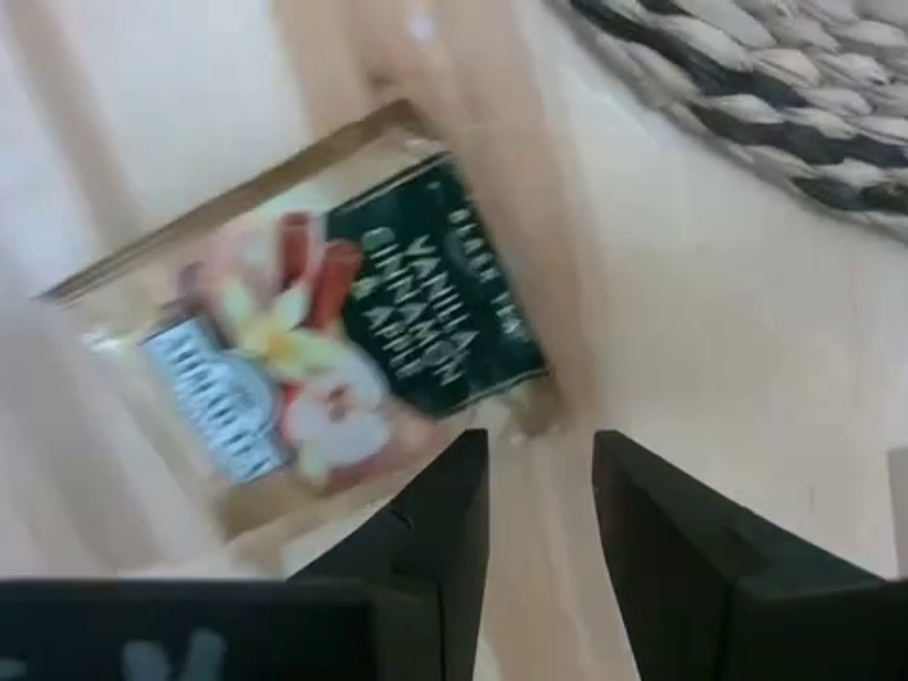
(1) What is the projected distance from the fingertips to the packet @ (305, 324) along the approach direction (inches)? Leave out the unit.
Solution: 0.6
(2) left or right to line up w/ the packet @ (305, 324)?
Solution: left
